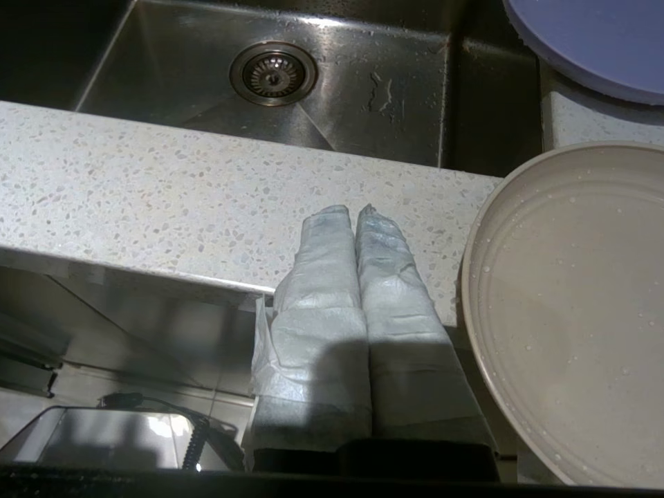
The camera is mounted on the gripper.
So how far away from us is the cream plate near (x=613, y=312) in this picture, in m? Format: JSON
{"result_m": 0.259}
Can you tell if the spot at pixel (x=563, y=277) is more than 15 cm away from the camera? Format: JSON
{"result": true}
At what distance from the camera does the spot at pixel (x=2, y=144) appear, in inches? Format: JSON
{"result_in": 10.8}
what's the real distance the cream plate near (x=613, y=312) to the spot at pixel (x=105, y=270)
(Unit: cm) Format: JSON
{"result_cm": 29.1}
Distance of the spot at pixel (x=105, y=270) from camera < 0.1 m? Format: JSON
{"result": false}
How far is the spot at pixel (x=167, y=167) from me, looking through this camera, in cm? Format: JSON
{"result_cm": 27.4}
